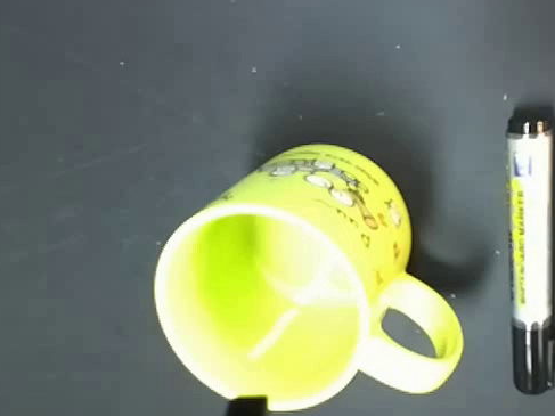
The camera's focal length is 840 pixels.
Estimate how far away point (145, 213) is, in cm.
42.0
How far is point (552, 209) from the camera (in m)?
0.360
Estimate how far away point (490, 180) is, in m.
0.369
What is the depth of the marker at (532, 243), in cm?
39.0
